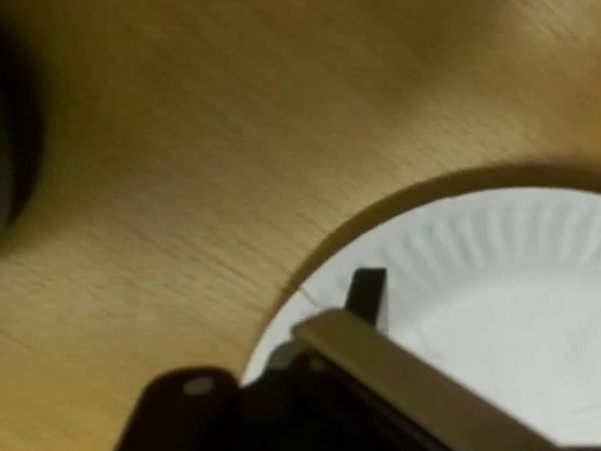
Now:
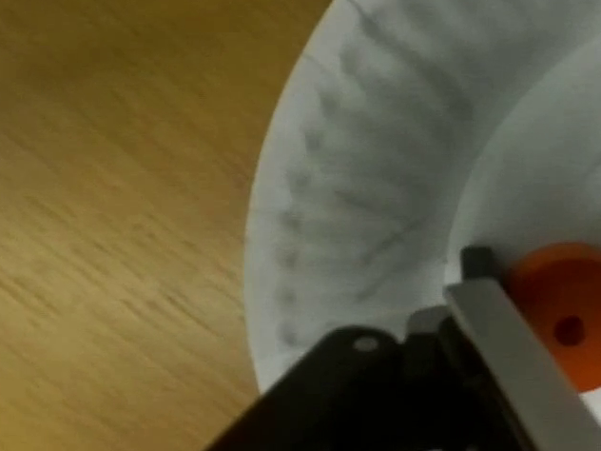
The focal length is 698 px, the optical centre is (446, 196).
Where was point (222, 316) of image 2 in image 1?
out of view
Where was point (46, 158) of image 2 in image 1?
[161, 372]
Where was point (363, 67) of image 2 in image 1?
hidden
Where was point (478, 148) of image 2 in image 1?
hidden
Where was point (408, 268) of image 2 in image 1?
hidden
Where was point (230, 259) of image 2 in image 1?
hidden
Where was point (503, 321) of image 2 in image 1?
on the gripper
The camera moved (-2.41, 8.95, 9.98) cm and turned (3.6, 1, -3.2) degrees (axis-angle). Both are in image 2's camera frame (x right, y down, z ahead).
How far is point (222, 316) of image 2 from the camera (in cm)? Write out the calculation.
Same point in image 1: out of view, so can't triangulate
Depth ≈ 18.2 cm
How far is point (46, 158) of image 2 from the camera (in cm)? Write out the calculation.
Same point in image 1: (161, 372)
Lens distortion: small
Without the rotation = (161, 372) rotated by (-3.6, -1, 3.2) degrees = (131, 404)
Shift in y = 404 - 158 = 246 px
Pixels from centre = 404 - 196 = 208 px
Depth = (focal length · move down - pixels from centre · move ahead) / shift = (698 · 8.95 - 208 · 9.98) / 246 = (6247.1 - 2075.84) / 246 = 4171.26 / 246 = 17.0 cm
